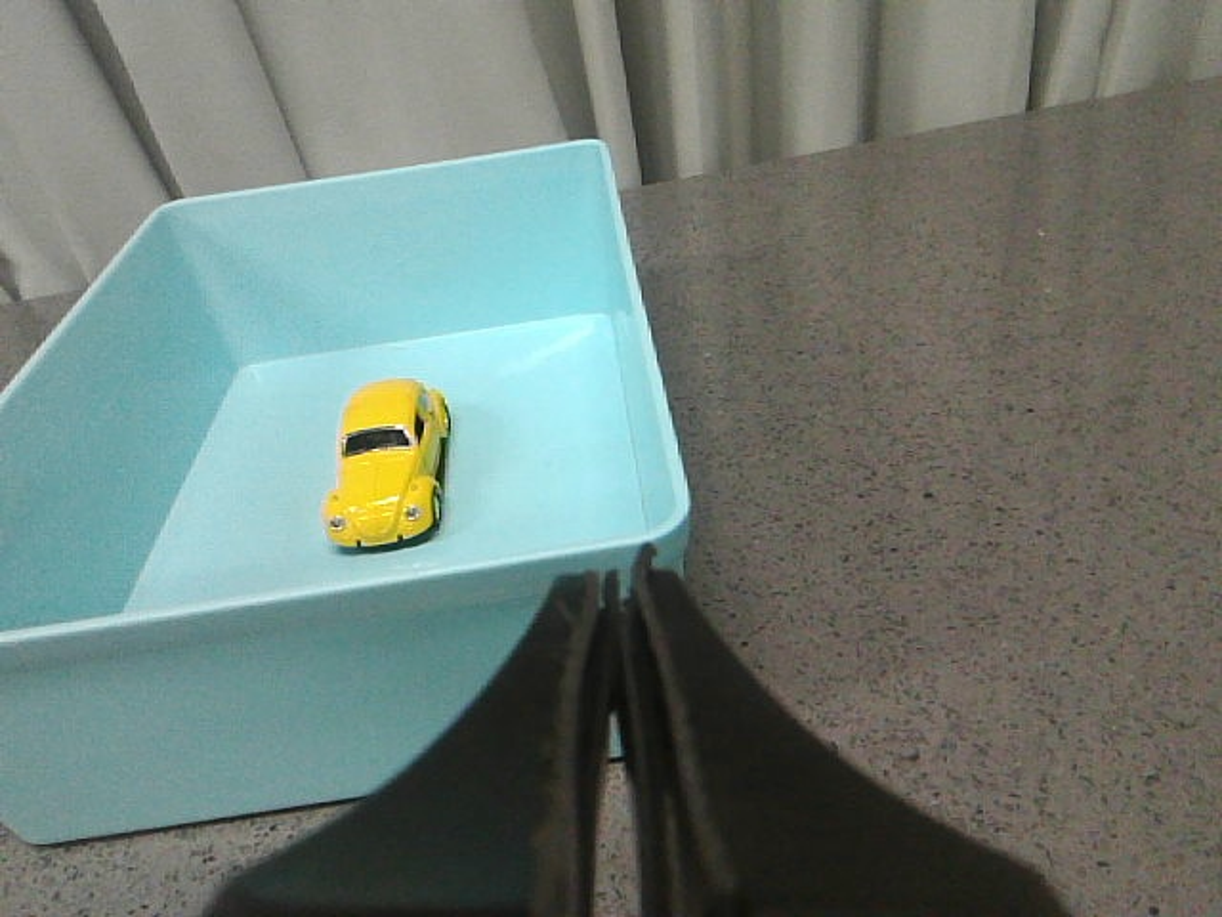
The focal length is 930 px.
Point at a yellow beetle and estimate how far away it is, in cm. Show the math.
Position in the image: (384, 501)
Edges: (339, 459), (442, 469)
Size in the image = √((442 - 339)² + (469 - 459)²) = 103 px
True size ≈ 4.5 cm
Depth = focal length · true size / size in the image = 930 · 4.5 / 103 = 40.6 cm
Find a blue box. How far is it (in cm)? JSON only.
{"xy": [210, 663], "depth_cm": 25.1}
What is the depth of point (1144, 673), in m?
0.305
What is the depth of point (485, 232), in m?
0.518
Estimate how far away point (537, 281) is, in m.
0.538
